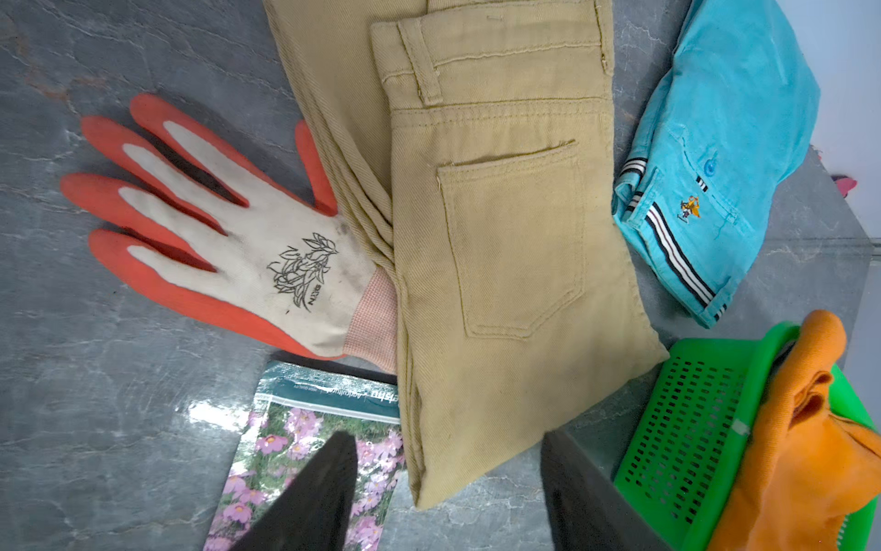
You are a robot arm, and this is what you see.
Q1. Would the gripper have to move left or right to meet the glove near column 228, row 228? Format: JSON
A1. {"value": "left"}

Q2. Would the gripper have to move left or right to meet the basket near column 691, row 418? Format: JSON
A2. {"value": "right"}

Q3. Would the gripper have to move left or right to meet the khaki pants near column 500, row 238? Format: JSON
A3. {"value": "right"}

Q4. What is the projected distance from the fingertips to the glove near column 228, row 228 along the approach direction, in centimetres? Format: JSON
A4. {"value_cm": 10.2}

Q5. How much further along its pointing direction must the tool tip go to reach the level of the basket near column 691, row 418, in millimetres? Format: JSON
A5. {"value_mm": 136}

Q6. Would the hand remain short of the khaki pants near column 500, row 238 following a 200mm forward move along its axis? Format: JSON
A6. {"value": false}

